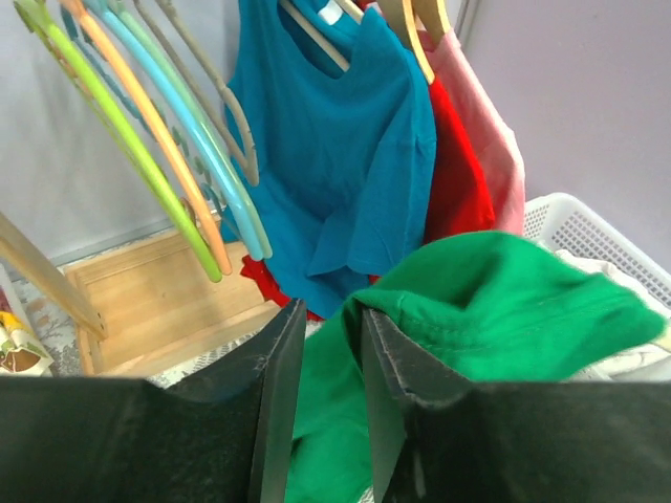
The depth at the spot at (371,161) is 18.2 inches.
The green fabric at (503,304) is at a depth of 5.6 inches.
The distance between the camera and the spot at (441,199) comes out to 18.5 inches.
In this image, the depth of the spot at (356,36) is roughly 16.0 inches.
Relative to the camera, the spot at (402,106) sits at a depth of 15.2 inches.
The range from the camera to the spot at (411,480) is 2.5 inches.
Relative to the camera, the spot at (589,163) sits at a depth of 29.7 inches.
The range from the camera to the spot at (130,365) is 23.9 inches.
